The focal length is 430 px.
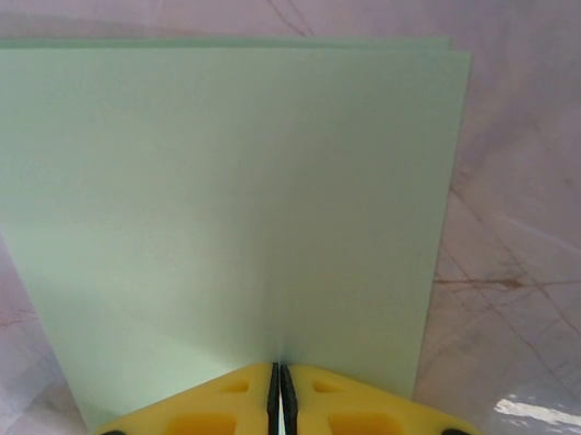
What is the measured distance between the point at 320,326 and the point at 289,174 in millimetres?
31

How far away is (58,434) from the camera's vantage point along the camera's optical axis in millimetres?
163

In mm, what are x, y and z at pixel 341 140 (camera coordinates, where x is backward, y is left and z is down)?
(-62, -7, -11)

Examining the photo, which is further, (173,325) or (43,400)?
(43,400)

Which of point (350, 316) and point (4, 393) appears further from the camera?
point (4, 393)

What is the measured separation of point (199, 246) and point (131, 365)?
0.171 ft

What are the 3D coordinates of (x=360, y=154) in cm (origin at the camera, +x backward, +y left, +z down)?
(-6.2, -1.0, -0.9)

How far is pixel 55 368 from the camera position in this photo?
0.451 feet

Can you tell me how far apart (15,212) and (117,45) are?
5.5cm

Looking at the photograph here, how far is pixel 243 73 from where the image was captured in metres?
0.06

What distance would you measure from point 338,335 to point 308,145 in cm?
3.7

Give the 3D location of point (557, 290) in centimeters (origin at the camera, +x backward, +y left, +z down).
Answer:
(-6.1, -3.7, 1.0)

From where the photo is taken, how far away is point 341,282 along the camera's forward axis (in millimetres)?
74

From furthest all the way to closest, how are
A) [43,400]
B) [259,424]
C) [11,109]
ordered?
1. [43,400]
2. [11,109]
3. [259,424]

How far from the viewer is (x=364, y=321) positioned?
0.250 ft

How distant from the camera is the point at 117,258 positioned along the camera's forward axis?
94mm

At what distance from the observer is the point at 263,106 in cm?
6.5

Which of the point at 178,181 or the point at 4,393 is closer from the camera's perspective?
the point at 178,181

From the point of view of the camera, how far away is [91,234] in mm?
93

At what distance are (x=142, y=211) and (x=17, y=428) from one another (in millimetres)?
161

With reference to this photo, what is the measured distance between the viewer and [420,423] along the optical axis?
6.4cm

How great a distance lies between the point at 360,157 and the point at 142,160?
40mm

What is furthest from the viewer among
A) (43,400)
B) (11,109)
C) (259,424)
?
(43,400)
